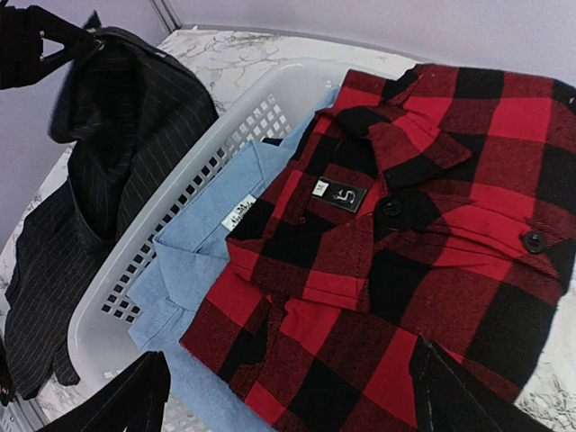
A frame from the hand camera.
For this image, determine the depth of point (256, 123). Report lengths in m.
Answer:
0.281
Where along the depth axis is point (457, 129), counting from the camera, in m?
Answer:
0.172
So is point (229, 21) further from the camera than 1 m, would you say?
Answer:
no
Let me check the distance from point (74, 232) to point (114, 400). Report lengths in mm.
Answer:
361
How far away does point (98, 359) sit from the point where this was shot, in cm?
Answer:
20.2
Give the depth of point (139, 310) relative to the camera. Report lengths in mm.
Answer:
247
